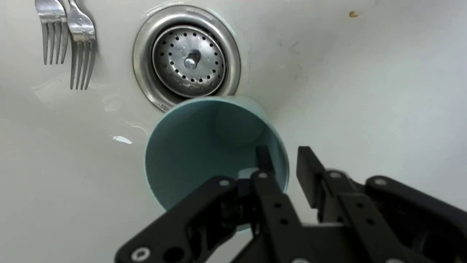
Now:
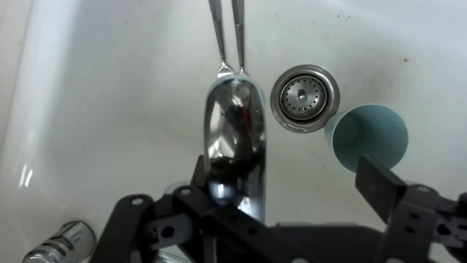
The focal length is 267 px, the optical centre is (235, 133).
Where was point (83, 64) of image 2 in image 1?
out of view
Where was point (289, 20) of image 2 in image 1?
out of view
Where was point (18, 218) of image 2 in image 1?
out of view
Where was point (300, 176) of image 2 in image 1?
hidden
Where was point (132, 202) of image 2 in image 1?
on the gripper
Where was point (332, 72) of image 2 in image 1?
[230, 24]
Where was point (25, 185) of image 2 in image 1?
out of view
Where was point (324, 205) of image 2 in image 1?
hidden
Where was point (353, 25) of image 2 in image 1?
out of view
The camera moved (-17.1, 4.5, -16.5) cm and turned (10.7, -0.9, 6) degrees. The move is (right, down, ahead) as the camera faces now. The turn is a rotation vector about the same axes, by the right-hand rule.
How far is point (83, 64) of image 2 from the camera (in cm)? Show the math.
Same point in image 1: out of view, so can't triangulate
Estimated depth ≈ 30.7 cm
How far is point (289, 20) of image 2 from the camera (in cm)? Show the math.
Same point in image 1: out of view, so can't triangulate
Estimated depth ≈ 43.0 cm
